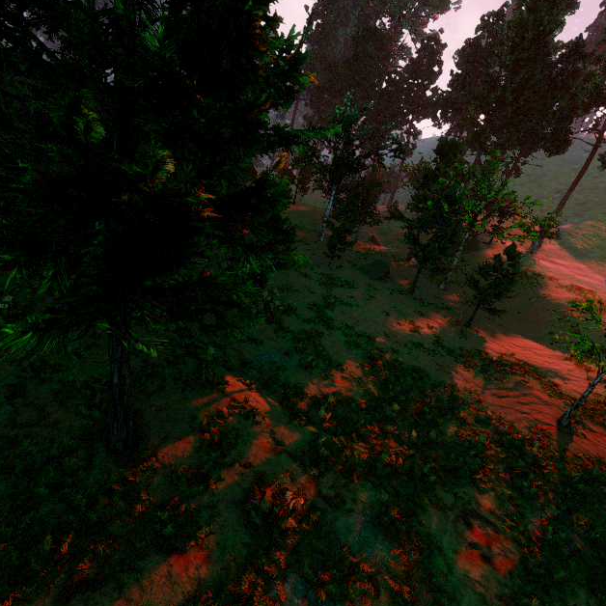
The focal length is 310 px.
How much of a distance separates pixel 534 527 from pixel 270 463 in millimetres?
6624

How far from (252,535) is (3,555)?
3891 mm

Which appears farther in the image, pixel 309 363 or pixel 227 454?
pixel 309 363

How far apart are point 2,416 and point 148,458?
11.9 feet

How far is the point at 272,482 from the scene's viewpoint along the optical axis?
6801 millimetres

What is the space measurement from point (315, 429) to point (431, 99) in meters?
59.2

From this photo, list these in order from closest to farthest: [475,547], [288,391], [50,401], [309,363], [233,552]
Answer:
[233,552] < [475,547] < [50,401] < [288,391] < [309,363]

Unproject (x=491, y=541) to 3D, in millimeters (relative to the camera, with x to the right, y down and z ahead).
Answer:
(4243, 5373, 6918)

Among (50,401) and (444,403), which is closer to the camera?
(50,401)

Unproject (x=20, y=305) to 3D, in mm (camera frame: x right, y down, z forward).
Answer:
(-9383, 81, 10325)

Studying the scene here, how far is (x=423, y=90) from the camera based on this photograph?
58.2 meters

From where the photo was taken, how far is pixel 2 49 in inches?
138

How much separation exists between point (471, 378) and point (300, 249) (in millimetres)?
19719

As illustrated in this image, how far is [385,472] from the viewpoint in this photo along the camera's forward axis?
7.65m

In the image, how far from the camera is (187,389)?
8489 millimetres

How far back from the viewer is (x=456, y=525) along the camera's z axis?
7.06 metres

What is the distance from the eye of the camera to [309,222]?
4278cm

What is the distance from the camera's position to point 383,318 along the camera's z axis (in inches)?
768

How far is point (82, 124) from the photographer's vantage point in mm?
2186

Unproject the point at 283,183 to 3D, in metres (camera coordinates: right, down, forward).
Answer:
(-0.22, -1.35, 3.51)

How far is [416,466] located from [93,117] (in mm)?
9227

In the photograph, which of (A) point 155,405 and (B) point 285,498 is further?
(A) point 155,405

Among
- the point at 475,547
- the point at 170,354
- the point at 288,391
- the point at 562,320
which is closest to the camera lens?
the point at 475,547
